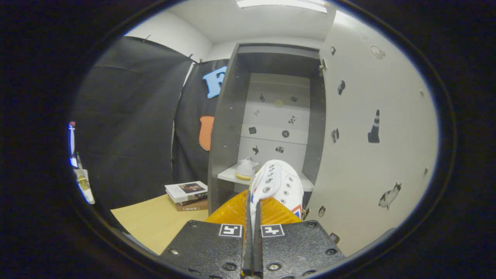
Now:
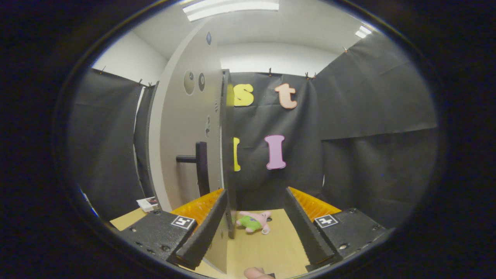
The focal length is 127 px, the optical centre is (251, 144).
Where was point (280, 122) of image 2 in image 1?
hidden
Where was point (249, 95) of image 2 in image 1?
hidden
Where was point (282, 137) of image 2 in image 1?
hidden
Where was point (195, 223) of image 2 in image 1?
on the gripper
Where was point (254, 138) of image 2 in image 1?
hidden
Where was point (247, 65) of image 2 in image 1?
hidden
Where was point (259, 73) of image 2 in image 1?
hidden
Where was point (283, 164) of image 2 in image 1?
hidden
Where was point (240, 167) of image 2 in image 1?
hidden
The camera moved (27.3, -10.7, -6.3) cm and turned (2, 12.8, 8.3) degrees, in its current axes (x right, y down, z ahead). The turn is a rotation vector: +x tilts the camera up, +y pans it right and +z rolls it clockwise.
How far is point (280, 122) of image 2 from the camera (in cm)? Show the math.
In image 1: hidden, so can't triangulate
Depth by eye ≈ 105.1 cm
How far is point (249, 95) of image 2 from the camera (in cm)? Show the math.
In image 1: hidden, so can't triangulate
Depth by eye ≈ 105.3 cm
